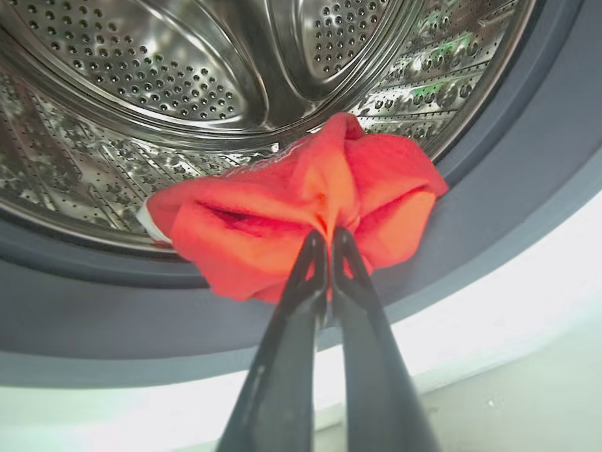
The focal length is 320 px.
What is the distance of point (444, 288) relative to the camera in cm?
19.5

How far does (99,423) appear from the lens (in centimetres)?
21.8

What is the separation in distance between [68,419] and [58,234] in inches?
4.97

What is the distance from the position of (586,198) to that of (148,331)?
0.239 m

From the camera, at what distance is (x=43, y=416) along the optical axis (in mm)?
204

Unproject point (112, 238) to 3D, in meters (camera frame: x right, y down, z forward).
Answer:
(-0.110, 0.007, 0.198)

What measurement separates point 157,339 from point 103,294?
35 millimetres

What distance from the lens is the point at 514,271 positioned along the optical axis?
187mm

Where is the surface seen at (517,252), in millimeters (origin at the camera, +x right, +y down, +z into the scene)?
(127, 16, 176)

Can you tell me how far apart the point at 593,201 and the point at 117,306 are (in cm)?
25.0

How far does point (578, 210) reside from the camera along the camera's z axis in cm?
15.2

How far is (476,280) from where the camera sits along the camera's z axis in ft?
0.622

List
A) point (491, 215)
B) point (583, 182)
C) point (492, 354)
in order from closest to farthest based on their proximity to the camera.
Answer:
point (583, 182)
point (491, 215)
point (492, 354)

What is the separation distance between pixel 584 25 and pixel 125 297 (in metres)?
0.283

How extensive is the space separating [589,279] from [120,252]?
1.015 ft

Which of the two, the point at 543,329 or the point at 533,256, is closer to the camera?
the point at 533,256

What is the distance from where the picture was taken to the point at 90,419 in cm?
21.6

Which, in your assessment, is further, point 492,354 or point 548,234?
point 492,354

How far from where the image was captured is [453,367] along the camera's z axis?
0.262 m

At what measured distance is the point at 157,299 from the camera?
188 millimetres

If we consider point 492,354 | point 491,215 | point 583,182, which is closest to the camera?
point 583,182

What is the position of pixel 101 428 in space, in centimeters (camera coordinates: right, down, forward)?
(-12.9, 13.1, 21.6)

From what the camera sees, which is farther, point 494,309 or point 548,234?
point 494,309
